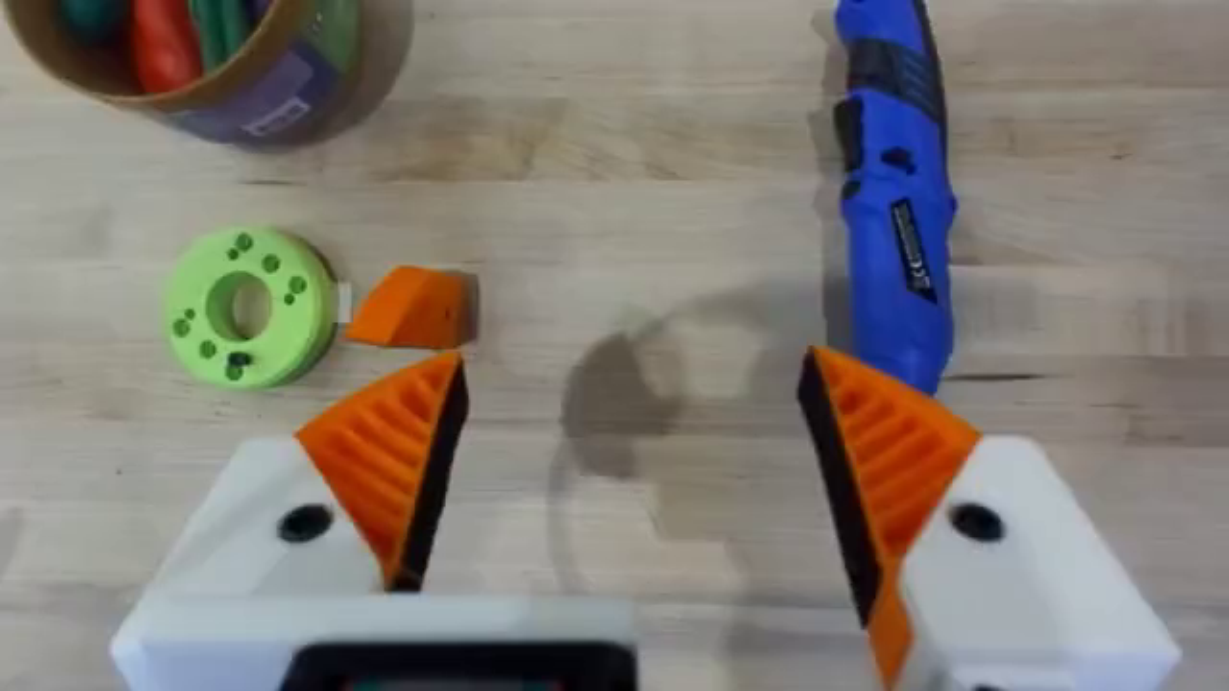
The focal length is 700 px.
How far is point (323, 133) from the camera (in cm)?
39.8
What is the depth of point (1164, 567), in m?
0.35
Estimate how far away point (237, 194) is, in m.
0.40
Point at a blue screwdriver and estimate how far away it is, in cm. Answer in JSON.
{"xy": [897, 192], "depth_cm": 33.2}
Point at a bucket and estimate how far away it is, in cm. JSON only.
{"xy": [212, 70], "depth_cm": 32.8}
